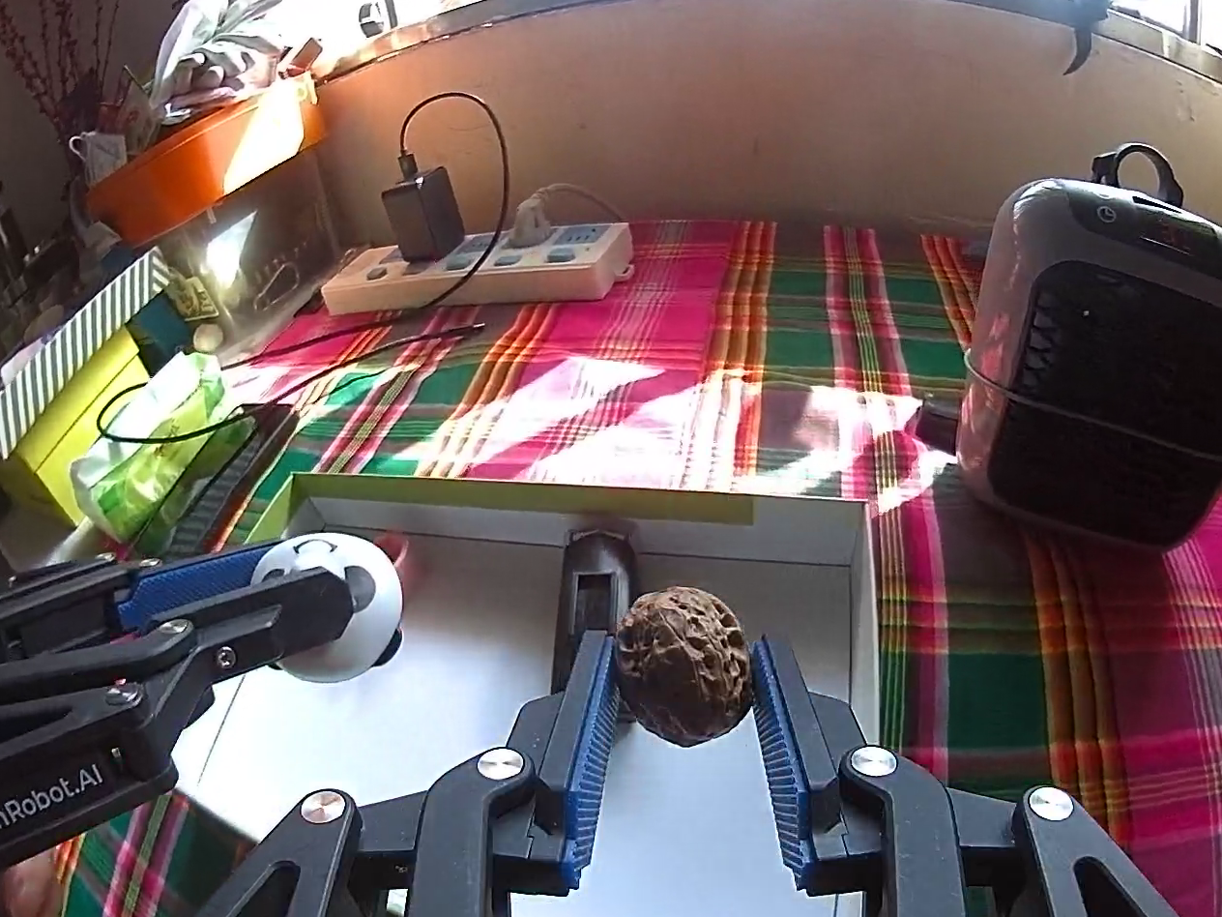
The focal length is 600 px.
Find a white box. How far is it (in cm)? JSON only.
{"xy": [684, 901], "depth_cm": 13.8}
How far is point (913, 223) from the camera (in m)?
0.412
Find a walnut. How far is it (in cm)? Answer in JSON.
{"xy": [684, 678], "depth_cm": 10.3}
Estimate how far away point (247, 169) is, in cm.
35.0
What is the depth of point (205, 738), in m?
0.171
